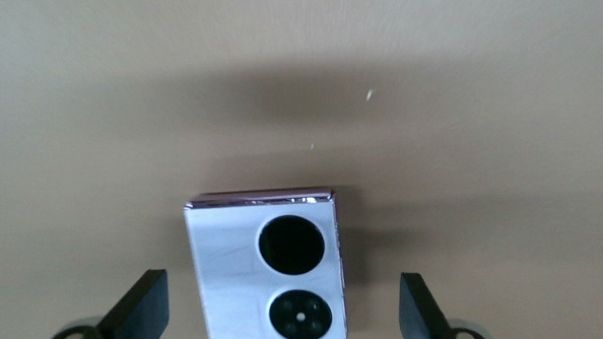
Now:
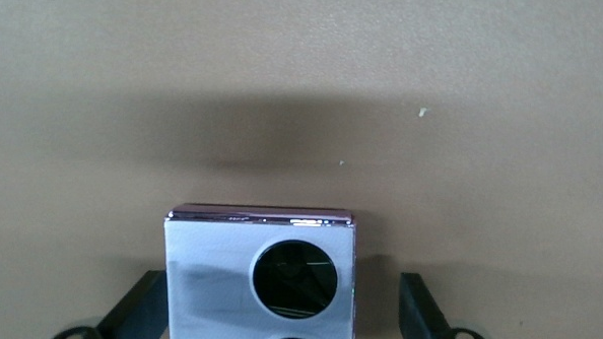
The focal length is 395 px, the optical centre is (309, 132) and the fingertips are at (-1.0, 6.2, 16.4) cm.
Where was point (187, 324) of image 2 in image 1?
[213, 286]
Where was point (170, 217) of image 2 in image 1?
[189, 207]
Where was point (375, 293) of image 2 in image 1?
[359, 249]
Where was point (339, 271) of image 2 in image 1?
[325, 236]
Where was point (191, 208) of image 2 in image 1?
[204, 197]
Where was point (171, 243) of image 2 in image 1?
[192, 226]
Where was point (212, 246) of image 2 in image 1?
[224, 226]
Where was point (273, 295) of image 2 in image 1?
[276, 258]
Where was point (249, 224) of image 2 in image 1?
[250, 207]
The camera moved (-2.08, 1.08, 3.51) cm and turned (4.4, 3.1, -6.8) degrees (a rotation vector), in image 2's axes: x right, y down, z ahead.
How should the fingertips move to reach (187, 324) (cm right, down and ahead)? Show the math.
Match in image 1: (213, 286)
Lens distortion: small
Corrected for the turn = (213, 286) rotated by (-4.4, -3.1, 6.8) degrees = (166, 310)
Disparity in x = 166 - 187 = -21 px
Pixels from centre = 166 - 309 = -143 px
Depth = (focal length * move right - pixels from centre * move ahead) / disparity = (395 * (-2.08) - (-143) * 3.51) / (-21) = (-821.6 - (-501.93)) / (-21) = -319.67 / (-21) = 15.2 cm
Right of the camera ~ -4.8 cm
Down from the camera ~ 7.5 cm
Offset = (right, down, depth) - fingertips = (-4.8, 7.5, 15.2) - (-1.0, 6.2, 16.4) = (-3.8, 1.3, -1.2) cm
Between the fingers? maybe
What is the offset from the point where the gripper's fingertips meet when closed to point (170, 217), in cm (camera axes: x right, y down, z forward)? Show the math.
Match in image 1: (189, 207)
Lens distortion: small
Corrected for the turn = (189, 207) rotated by (-4.4, -3.1, 6.8) degrees = (153, 224)
Disparity in x = 153 - 170 = -17 px
Pixels from centre = 153 - 309 = -156 px
Depth = (focal length * move right - pixels from centre * move ahead) / disparity = (395 * (-2.08) - (-156) * 3.51) / (-17) = (-821.6 - (-547.56)) / (-17) = -274.04 / (-17) = 16.1 cm
Right of the camera = (x - centre x) * depth / focal length = (170 - 309) * 16.1 / 395 = -5.7 cm
Down from the camera = (y - centre y) * depth / focal length = (217 - 132) * 16.1 / 395 = 3.5 cm
Offset = (right, down, depth) - fingertips = (-5.7, 3.5, 16.1) - (-1.0, 6.2, 16.4) = (-4.7, -2.7, -0.3) cm
Between the fingers? no
